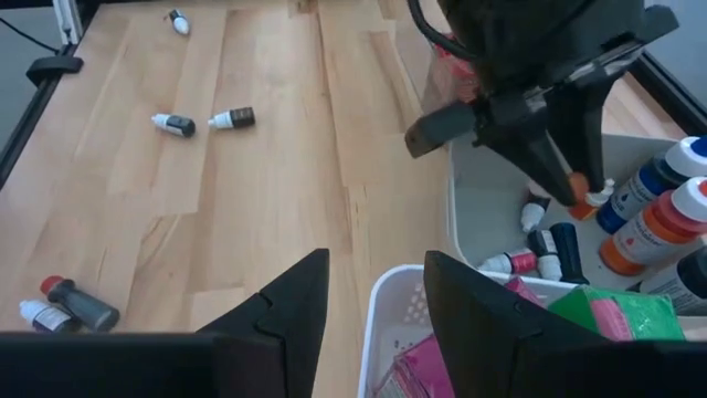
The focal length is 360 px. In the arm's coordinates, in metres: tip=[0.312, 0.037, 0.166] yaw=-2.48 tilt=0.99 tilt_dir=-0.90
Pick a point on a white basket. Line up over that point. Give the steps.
White basket: pixel (399, 326)
Going straight down, the gripper lands at: (373, 346)
Error right in the image ≈ 0.023 m
Error up in the image ≈ 0.031 m
Image right, in the arm's axes = (cos(yaw), sin(yaw)) = (cos(-2.48), sin(-2.48)) = (-0.789, -0.614)
Image up, in the arm's axes = (-sin(yaw), cos(yaw)) = (0.614, -0.789)
Move = error right * image right + error up * image up = 0.023 * (-0.789, -0.614) + 0.031 * (0.614, -0.789) = (0.001, -0.039) m
Target = tip + move = (0.312, 0.037) + (0.001, -0.039) = (0.313, -0.002) m
Distance to move = sqrt(0.001^2 + (-0.039)^2) = 0.039 m
Lined up before moving (within 0.02 m)? 0.039 >= 0.02, so no
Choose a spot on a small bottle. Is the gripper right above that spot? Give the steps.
Small bottle: pixel (668, 224)
Going straight down, the gripper lands at: (373, 346)
Error right in the image ≈ 0.204 m
Error up in the image ≈ 0.080 m
Image right, in the arm's axes = (cos(yaw), sin(yaw)) = (cos(-2.48), sin(-2.48)) = (-0.789, -0.614)
Image up, in the arm's axes = (-sin(yaw), cos(yaw)) = (0.614, -0.789)
Move = error right * image right + error up * image up = 0.204 * (-0.789, -0.614) + 0.080 * (0.614, -0.789) = (-0.112, -0.188) m
Target = tip + move = (0.312, 0.037) + (-0.112, -0.188) = (0.200, -0.151) m
Distance to move = sqrt((-0.112)^2 + (-0.188)^2) = 0.219 m
Lined up (within 0.02 m)? 0.219 >= 0.02, so no
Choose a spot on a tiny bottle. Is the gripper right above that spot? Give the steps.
Tiny bottle: pixel (598, 202)
Going straight down, the gripper lands at: (373, 346)
Error right in the image ≈ 0.198 m
Error up in the image ≈ 0.127 m
Image right, in the arm's axes = (cos(yaw), sin(yaw)) = (cos(-2.48), sin(-2.48)) = (-0.789, -0.614)
Image up, in the arm's axes = (-sin(yaw), cos(yaw)) = (0.614, -0.789)
Move = error right * image right + error up * image up = 0.198 * (-0.789, -0.614) + 0.127 * (0.614, -0.789) = (-0.078, -0.222) m
Target = tip + move = (0.312, 0.037) + (-0.078, -0.222) = (0.234, -0.185) m
Distance to move = sqrt((-0.078)^2 + (-0.222)^2) = 0.235 m
Lined up (within 0.02 m)? 0.235 >= 0.02, so no
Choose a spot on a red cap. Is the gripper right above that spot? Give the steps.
Red cap: pixel (55, 278)
Going straight down, the gripper lands at: (373, 346)
Error right in the image ≈ -0.248 m
Error up in the image ≈ 0.067 m
Image right, in the arm's axes = (cos(yaw), sin(yaw)) = (cos(-2.48), sin(-2.48)) = (-0.789, -0.614)
Image up, in the arm's axes = (-sin(yaw), cos(yaw)) = (0.614, -0.789)
Move = error right * image right + error up * image up = -0.248 * (-0.789, -0.614) + 0.067 * (0.614, -0.789) = (0.237, 0.099) m
Target = tip + move = (0.312, 0.037) + (0.237, 0.099) = (0.549, 0.136) m
Distance to move = sqrt(0.237^2 + 0.099^2) = 0.257 m
Lined up (within 0.02 m)? 0.257 >= 0.02, so no
